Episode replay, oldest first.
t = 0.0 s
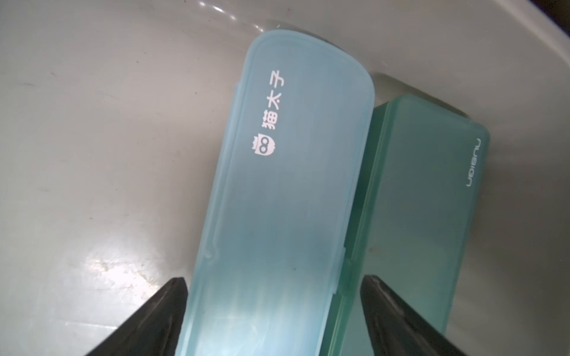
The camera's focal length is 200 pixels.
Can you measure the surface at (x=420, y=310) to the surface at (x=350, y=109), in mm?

105 mm.

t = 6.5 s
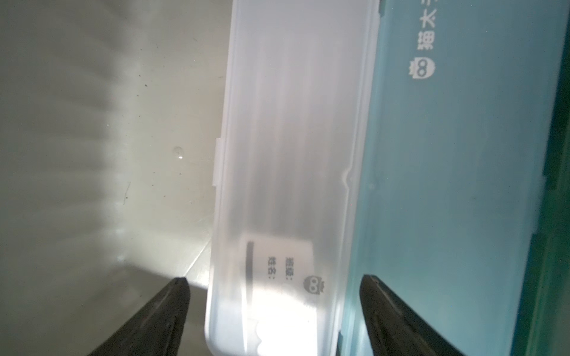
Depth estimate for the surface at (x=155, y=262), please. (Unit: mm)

131 mm.

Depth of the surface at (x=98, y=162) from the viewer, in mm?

130 mm.

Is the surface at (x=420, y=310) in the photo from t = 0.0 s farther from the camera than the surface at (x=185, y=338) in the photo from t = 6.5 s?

Nope.

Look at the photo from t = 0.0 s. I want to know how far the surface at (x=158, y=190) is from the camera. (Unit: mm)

100 mm.

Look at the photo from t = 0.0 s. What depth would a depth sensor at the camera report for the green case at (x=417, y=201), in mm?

110 mm.

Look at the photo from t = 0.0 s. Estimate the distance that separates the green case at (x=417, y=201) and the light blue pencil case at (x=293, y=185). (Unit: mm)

69 mm.

